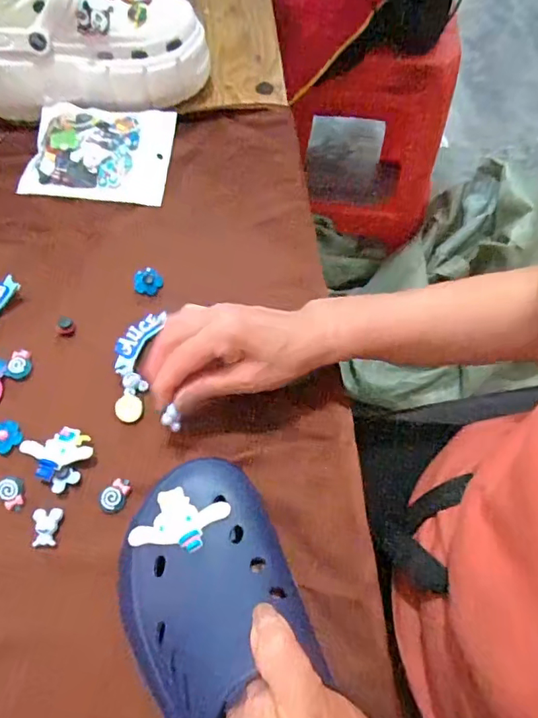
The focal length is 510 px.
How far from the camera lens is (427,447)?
19.16 inches

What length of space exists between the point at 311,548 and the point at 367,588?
46 millimetres

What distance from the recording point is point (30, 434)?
1.302ft

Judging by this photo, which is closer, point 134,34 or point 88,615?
point 88,615

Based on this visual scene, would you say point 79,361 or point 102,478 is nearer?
point 102,478

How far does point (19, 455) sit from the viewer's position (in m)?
0.388

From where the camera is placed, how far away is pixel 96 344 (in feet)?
1.423

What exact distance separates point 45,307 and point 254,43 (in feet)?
1.334

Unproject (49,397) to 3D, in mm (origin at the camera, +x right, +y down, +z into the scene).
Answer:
(-176, 30, 412)

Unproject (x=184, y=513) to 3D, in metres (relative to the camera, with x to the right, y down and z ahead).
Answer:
(-0.052, 0.095, 0.317)

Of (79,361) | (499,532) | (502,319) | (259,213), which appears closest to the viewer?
(499,532)

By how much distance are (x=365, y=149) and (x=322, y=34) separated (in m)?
0.521

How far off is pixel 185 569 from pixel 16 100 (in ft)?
1.678

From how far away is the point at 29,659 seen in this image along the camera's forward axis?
0.326m

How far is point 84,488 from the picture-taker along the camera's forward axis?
37.7cm

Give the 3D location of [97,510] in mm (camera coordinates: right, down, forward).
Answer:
(-124, 109, 371)

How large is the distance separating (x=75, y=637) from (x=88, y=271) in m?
0.295

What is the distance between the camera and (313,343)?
362 mm

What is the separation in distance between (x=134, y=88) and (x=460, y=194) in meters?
0.886

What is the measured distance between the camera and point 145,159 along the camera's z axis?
1.710ft

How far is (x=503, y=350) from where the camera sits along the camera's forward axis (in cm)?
40.2

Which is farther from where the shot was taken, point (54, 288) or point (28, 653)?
point (54, 288)

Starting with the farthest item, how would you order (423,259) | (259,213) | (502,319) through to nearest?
(423,259) > (259,213) > (502,319)
